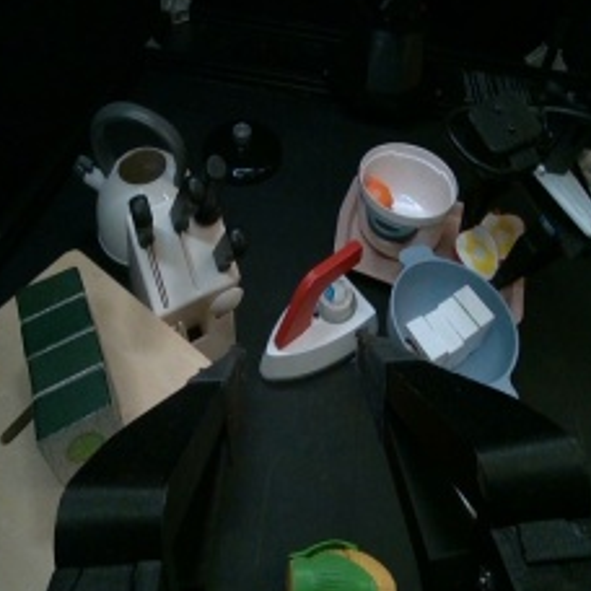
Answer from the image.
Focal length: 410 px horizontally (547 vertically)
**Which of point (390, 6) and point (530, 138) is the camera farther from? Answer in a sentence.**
Of point (390, 6) and point (530, 138), the one sitting further away is point (390, 6).

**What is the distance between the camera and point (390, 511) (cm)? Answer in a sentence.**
The depth of point (390, 511) is 33.4 cm.

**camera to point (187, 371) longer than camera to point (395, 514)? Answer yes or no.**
no

